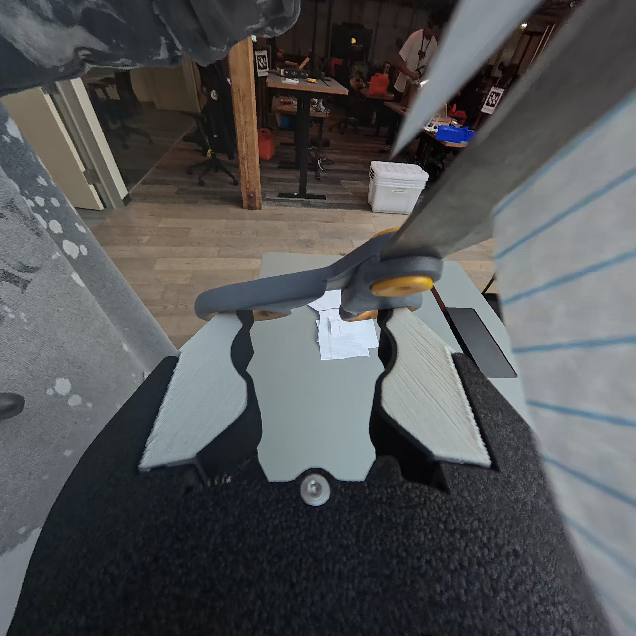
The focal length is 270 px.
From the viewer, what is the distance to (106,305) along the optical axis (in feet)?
0.80

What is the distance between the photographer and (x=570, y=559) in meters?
0.05

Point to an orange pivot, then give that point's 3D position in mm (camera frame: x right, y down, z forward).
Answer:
(402, 287), at (28, -10, 88)

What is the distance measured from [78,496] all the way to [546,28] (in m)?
8.10

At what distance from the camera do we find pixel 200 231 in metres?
2.45

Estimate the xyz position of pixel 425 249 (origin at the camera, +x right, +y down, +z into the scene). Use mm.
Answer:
(32, -21, 80)

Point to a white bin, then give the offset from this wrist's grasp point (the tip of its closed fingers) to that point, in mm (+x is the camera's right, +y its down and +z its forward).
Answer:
(396,185), offset (825, -1381, 2669)

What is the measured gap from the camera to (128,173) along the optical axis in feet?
9.53

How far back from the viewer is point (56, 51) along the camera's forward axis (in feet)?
0.71

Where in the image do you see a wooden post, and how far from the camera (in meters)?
(244,120), 2.285 meters

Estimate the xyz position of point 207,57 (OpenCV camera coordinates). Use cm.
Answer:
(-9.2, -21.8, 22.3)

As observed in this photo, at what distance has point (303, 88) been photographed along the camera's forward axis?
2390 mm

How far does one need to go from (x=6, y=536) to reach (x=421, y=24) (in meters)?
7.42

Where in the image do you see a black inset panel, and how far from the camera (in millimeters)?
(478, 341), 760 millimeters

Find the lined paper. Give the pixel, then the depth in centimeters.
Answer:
(567,309), 4.0 centimeters

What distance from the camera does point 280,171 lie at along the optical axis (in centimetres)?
376.9

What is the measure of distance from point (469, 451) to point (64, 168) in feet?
11.16

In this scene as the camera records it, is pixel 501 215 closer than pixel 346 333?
Yes

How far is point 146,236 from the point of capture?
2.32 metres

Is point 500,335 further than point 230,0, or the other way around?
point 500,335

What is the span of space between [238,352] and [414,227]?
2.72 inches

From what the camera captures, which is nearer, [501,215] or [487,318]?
[501,215]
